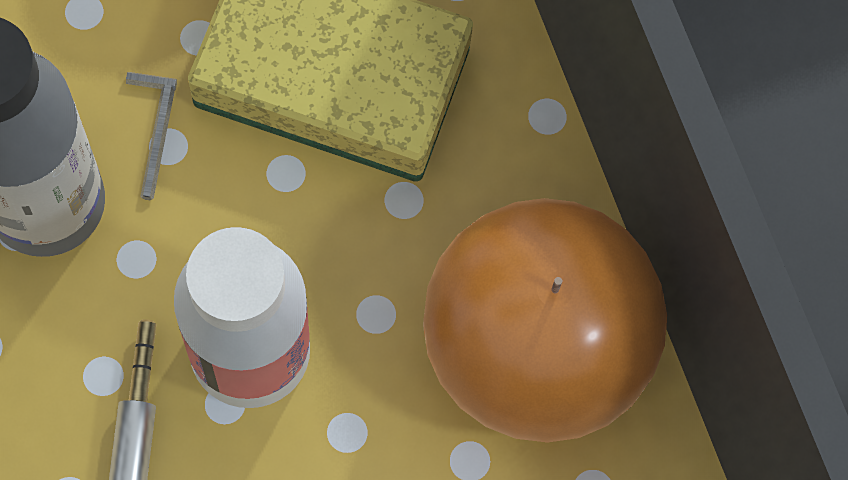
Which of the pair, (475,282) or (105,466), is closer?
(475,282)

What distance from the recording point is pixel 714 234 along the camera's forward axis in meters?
0.620

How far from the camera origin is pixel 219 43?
71.8cm

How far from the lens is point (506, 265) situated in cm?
64.9

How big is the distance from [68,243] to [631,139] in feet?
0.659

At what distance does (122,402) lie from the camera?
0.694m

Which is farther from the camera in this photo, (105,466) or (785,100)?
(785,100)

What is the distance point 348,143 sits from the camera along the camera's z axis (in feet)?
2.355

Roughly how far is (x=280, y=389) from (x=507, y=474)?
84mm

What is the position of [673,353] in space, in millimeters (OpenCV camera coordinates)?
(88, 40, 718)

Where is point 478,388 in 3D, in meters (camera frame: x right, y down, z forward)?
(0.018, 0.048, 0.655)

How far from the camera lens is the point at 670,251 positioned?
679 mm

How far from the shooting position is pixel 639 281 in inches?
25.87

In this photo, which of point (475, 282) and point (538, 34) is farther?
point (538, 34)

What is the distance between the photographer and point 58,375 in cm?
70.8

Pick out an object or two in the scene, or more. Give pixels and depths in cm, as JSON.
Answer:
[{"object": "sponge", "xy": [336, 74], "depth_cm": 71.7}, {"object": "hex key", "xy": [158, 126], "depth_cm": 73.2}]

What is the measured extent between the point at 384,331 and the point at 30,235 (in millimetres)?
128

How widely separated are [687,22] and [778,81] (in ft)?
0.132
